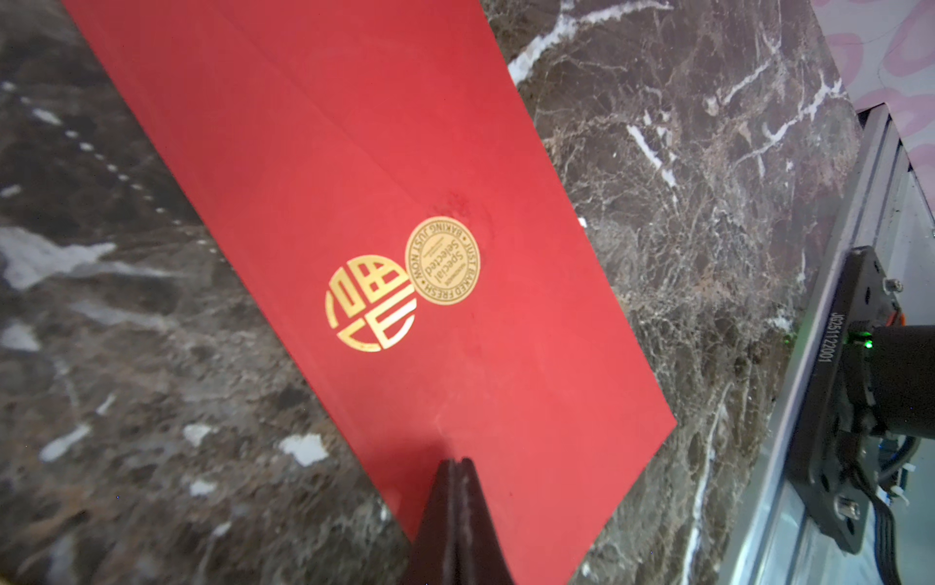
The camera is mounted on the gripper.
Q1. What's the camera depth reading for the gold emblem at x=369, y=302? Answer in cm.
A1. 9.2cm

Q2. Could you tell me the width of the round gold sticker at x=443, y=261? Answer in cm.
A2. 2.4cm

